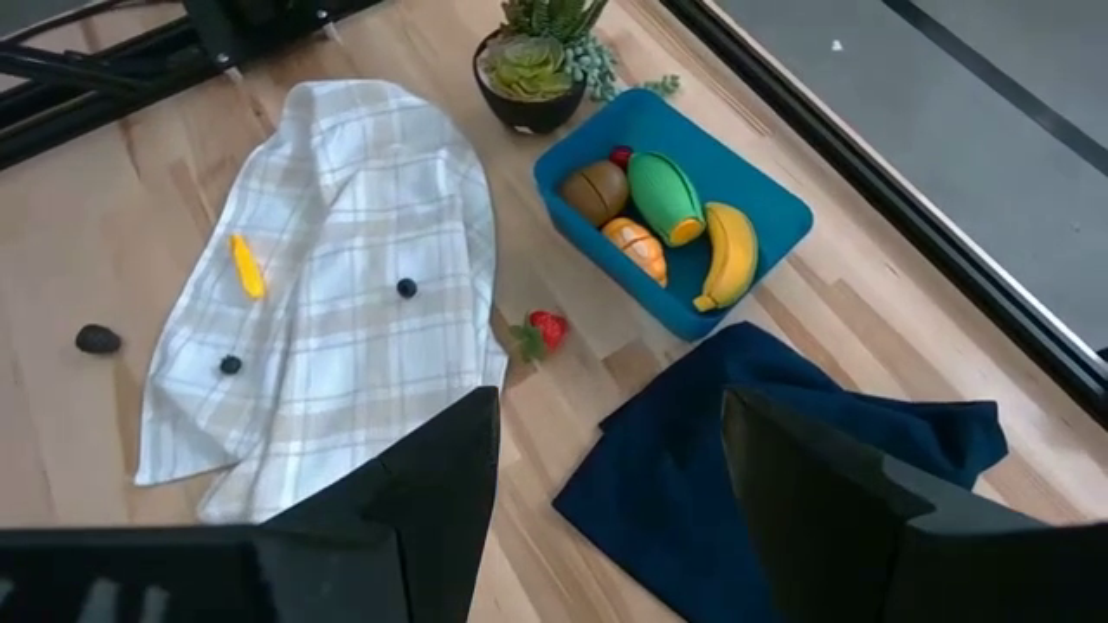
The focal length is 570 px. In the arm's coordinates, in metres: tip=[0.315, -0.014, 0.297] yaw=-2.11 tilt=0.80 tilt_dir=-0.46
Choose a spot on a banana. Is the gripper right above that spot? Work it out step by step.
Banana: pixel (733, 236)
Spot straight below the gripper: (613, 526)
Offset right in the picture: about 0.100 m
Offset up in the picture: about 0.211 m
Picture right, in the arm's axes = (cos(yaw), sin(yaw)) = (cos(-2.11), sin(-2.11)) = (-0.513, -0.858)
Picture up, in the arm's axes = (-sin(yaw), cos(yaw)) = (0.858, -0.513)
Move = offset right * picture right + offset up * picture up = 0.100 * (-0.513, -0.858) + 0.211 * (0.858, -0.513) = (0.130, -0.194) m
Goal = tip + move = (0.315, -0.014) + (0.130, -0.194) = (0.445, -0.208) m
Distance to move = sqrt(0.130^2 + (-0.194)^2) = 0.234 m
Lined up (within 0.02 m)? 0.234 >= 0.02, so no
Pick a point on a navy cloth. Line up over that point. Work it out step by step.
Navy cloth: pixel (644, 499)
Spot straight below the gripper: (613, 526)
Offset right in the picture: about 0.022 m
Offset up in the picture: about 0.018 m
Picture right, in the arm's axes = (cos(yaw), sin(yaw)) = (cos(-2.11), sin(-2.11)) = (-0.513, -0.858)
Picture up, in the arm's axes = (-sin(yaw), cos(yaw)) = (0.858, -0.513)
Move = offset right * picture right + offset up * picture up = 0.022 * (-0.513, -0.858) + 0.018 * (0.858, -0.513) = (0.004, -0.028) m
Goal = tip + move = (0.315, -0.014) + (0.004, -0.028) = (0.319, -0.042) m
Distance to move = sqrt(0.004^2 + (-0.028)^2) = 0.028 m
Lined up already (within 0.02 m)? 0.028 >= 0.02, so no
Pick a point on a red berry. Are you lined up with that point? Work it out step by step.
Red berry: pixel (620, 154)
Spot straight below the gripper: (613, 526)
Offset right in the picture: about 0.015 m
Offset up in the picture: about 0.300 m
Picture right, in the arm's axes = (cos(yaw), sin(yaw)) = (cos(-2.11), sin(-2.11)) = (-0.513, -0.858)
Picture up, in the arm's axes = (-sin(yaw), cos(yaw)) = (0.858, -0.513)
Move = offset right * picture right + offset up * picture up = 0.015 * (-0.513, -0.858) + 0.300 * (0.858, -0.513) = (0.250, -0.167) m
Goal = tip + move = (0.315, -0.014) + (0.250, -0.167) = (0.565, -0.181) m
Distance to move = sqrt(0.250^2 + (-0.167)^2) = 0.301 m
Lined up (within 0.02 m)? 0.301 >= 0.02, so no
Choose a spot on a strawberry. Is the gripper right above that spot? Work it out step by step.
Strawberry: pixel (541, 334)
Spot straight below the gripper: (613, 526)
Offset right in the picture: about -0.050 m
Offset up in the picture: about 0.132 m
Picture right, in the arm's axes = (cos(yaw), sin(yaw)) = (cos(-2.11), sin(-2.11)) = (-0.513, -0.858)
Picture up, in the arm's axes = (-sin(yaw), cos(yaw)) = (0.858, -0.513)
Move = offset right * picture right + offset up * picture up = -0.050 * (-0.513, -0.858) + 0.132 * (0.858, -0.513) = (0.139, -0.025) m
Goal = tip + move = (0.315, -0.014) + (0.139, -0.025) = (0.454, -0.039) m
Distance to move = sqrt(0.139^2 + (-0.025)^2) = 0.141 m
Lined up (within 0.02 m)? 0.141 >= 0.02, so no
